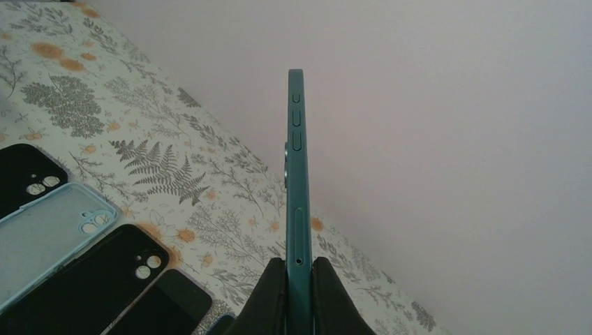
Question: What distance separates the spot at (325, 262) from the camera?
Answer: about 8.7 cm

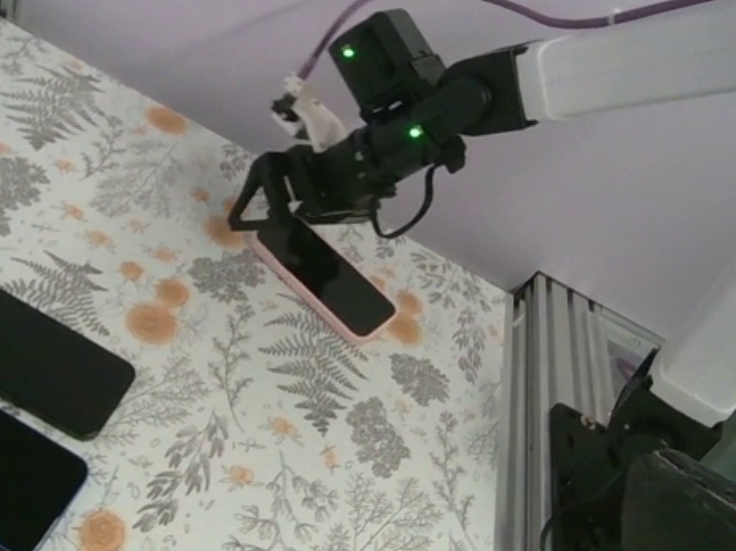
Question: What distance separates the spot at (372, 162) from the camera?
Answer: about 56.4 cm

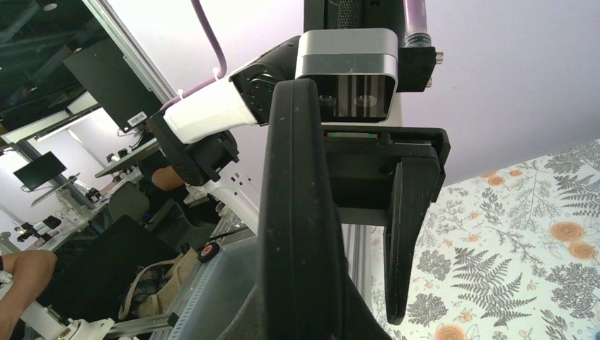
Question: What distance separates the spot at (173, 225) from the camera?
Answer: about 348.9 cm

